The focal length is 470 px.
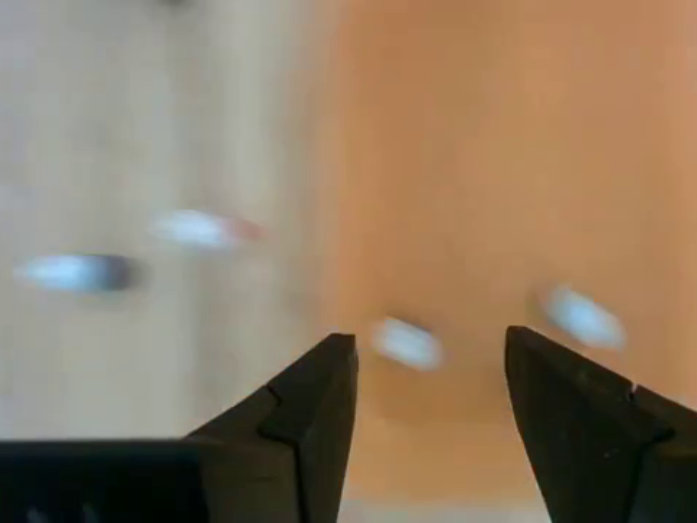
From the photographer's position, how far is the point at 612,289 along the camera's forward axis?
8.82 inches

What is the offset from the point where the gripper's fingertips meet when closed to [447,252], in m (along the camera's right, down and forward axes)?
(0.032, -0.024, 0.130)

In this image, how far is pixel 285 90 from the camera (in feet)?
0.834

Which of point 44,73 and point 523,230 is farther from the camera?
point 44,73

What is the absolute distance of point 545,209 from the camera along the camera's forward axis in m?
0.230

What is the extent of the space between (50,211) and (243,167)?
0.115 meters

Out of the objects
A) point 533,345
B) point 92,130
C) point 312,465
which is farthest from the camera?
point 92,130

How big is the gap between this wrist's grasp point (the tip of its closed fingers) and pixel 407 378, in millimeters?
139

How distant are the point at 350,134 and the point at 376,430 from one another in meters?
0.156

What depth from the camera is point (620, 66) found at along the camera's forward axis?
0.225 metres

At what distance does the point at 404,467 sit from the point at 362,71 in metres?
0.208

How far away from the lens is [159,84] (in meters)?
0.266

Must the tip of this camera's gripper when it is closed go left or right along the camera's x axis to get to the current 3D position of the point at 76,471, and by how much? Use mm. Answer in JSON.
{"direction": "left", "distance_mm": 40}

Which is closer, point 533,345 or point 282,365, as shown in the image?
point 533,345

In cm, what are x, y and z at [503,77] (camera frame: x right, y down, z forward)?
(8.0, -9.5, 23.5)

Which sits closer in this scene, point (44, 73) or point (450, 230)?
point (450, 230)

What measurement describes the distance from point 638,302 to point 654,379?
0.129 ft

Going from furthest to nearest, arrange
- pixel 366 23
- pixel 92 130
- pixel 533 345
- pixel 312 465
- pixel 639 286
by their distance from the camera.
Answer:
pixel 92 130, pixel 366 23, pixel 639 286, pixel 533 345, pixel 312 465

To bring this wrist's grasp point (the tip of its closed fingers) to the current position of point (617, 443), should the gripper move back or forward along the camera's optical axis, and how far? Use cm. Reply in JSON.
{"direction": "back", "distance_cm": 4.7}

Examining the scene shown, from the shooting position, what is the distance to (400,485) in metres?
0.239

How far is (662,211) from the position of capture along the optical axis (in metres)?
0.221

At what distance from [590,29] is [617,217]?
9.7cm

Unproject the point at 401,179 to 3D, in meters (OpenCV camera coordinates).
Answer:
(0.028, -0.043, 0.243)

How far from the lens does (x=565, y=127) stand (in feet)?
0.753

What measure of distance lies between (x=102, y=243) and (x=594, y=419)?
0.269 meters

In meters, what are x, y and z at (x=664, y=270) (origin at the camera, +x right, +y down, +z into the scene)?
(0.159, 0.005, 0.220)

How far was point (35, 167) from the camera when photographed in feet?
0.911
